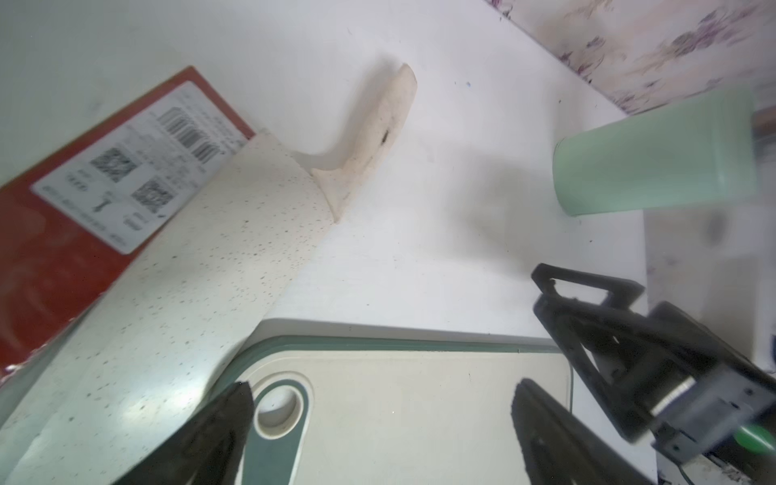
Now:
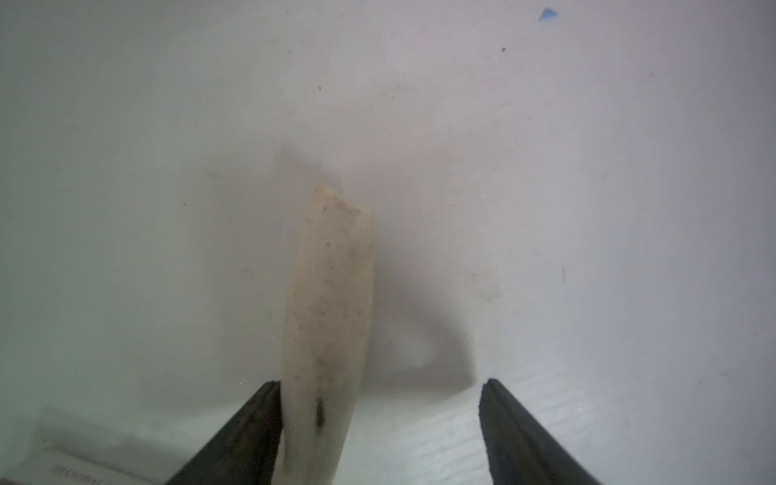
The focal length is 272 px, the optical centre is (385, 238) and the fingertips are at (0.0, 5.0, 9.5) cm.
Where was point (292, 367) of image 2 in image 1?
[379, 115]
